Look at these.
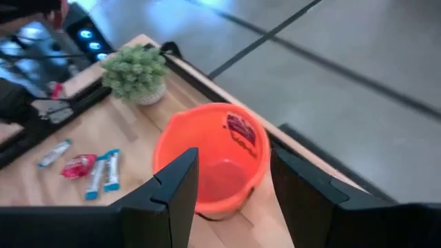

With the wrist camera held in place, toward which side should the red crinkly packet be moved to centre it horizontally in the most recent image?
right
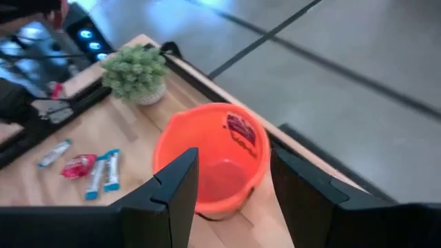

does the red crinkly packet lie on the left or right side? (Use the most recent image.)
left
